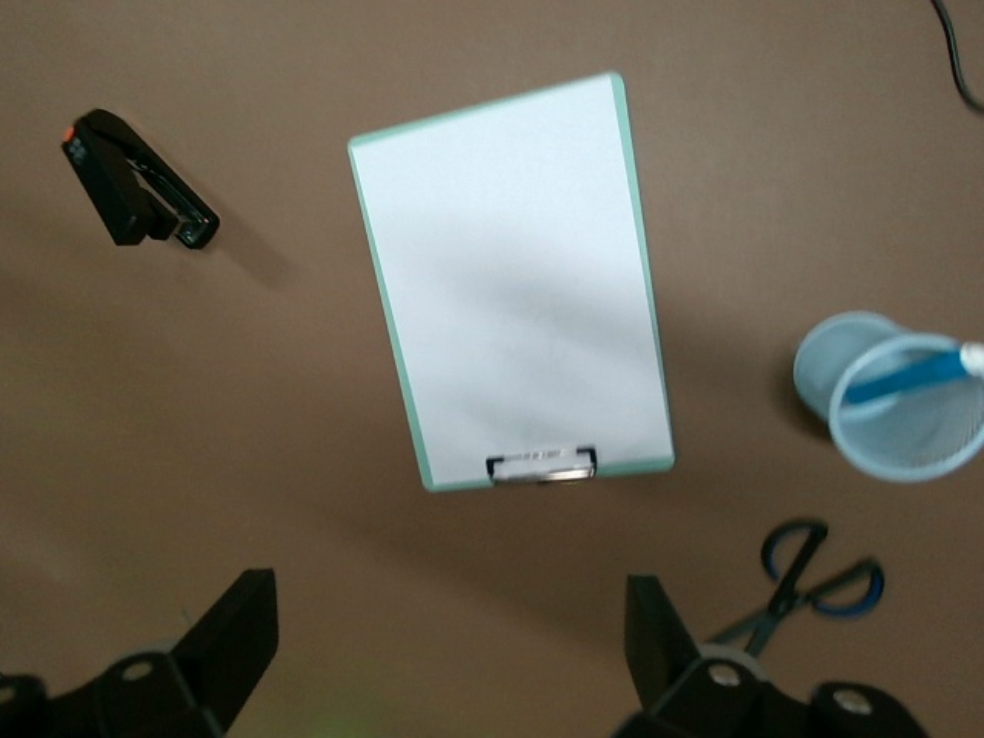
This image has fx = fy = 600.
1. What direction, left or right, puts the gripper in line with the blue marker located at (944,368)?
My answer: right.
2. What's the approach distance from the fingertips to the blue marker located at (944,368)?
Estimated 175 millimeters.
